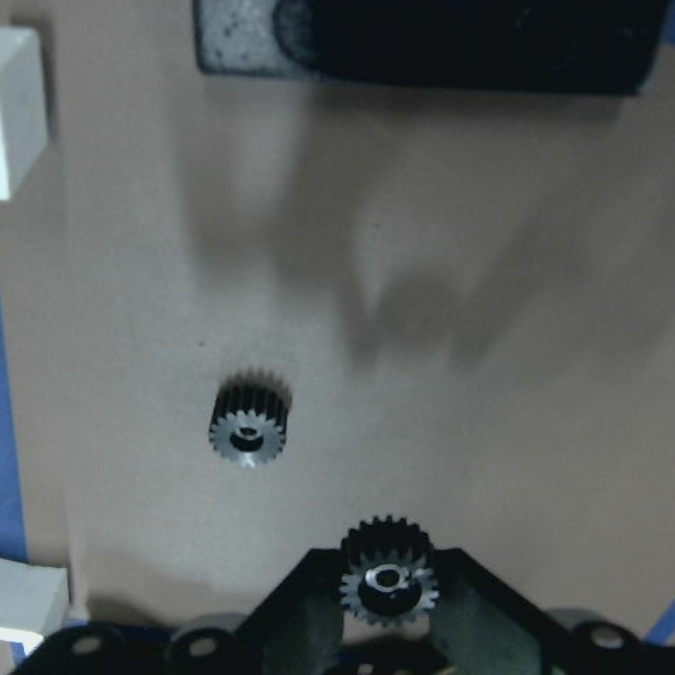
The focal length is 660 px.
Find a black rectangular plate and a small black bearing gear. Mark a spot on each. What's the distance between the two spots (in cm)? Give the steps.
Black rectangular plate: at (428, 44), depth ~ 12.6 cm
Small black bearing gear: at (388, 571), depth ~ 13.9 cm
Gap in the image plane ~ 10.6 cm
Depth gap = 13.9 - 12.6 = 1.3 cm
Straight-line distance = sqrt(gap in the image plane**2 + depth gap**2) = sqrt(10.6**2 + 1.3**2) = 10.7 cm
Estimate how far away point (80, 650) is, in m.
0.098
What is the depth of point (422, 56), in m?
0.128
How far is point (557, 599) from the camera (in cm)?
26.8
